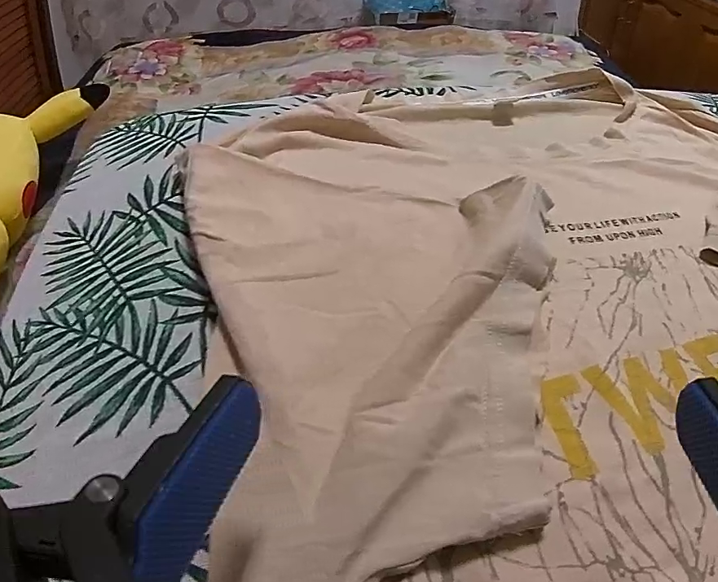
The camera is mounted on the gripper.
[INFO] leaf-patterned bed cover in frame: Yes
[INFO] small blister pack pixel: No small blister pack visible
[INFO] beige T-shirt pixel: column 636, row 185
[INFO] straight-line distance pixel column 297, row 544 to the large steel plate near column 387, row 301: Large steel plate not visible
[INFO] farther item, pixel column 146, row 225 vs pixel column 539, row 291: Pixel column 146, row 225
